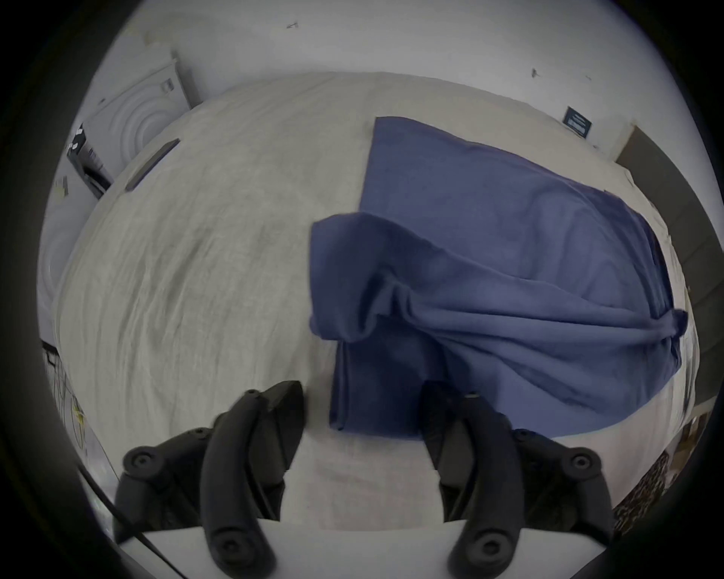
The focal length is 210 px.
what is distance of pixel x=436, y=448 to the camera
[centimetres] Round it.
Roughly 10 centimetres.
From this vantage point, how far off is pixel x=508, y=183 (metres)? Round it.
About 0.17 metres from the camera.
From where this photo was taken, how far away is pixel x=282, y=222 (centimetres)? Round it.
It's about 15 centimetres away.
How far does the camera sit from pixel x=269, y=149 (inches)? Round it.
8 inches from the camera.
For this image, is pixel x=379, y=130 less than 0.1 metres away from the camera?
No.
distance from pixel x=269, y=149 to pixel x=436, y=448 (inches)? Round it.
Straight line: 12 inches.
